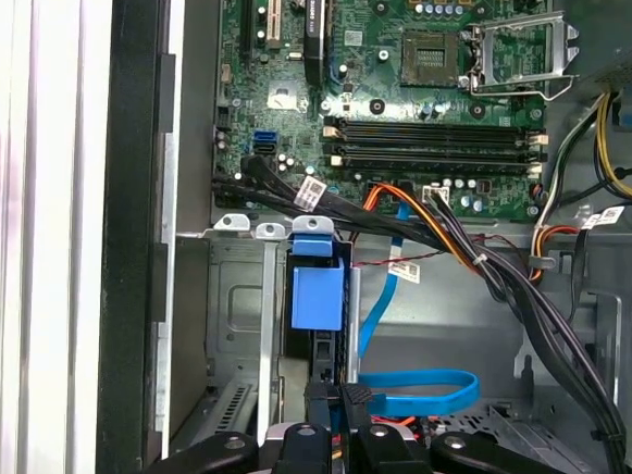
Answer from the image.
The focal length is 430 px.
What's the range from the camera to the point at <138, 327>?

About 0.167 m.

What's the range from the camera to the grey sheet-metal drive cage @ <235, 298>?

About 0.338 m.

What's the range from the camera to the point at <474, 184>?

About 0.315 m.

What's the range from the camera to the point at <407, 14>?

About 0.325 m.

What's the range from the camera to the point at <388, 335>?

About 0.343 m.

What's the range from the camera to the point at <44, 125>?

About 0.345 m.

